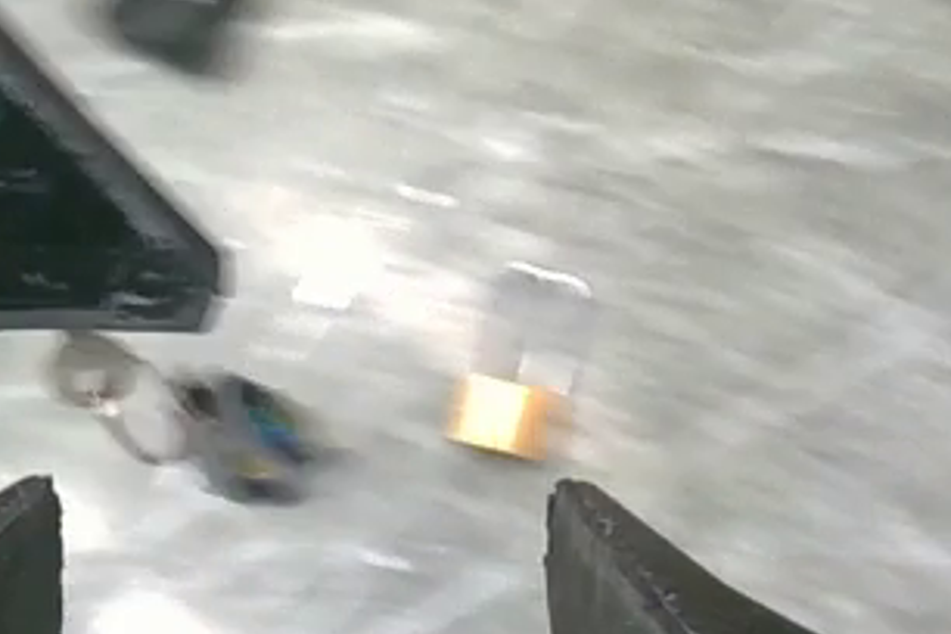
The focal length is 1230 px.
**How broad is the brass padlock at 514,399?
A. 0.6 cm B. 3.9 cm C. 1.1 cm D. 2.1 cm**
B.

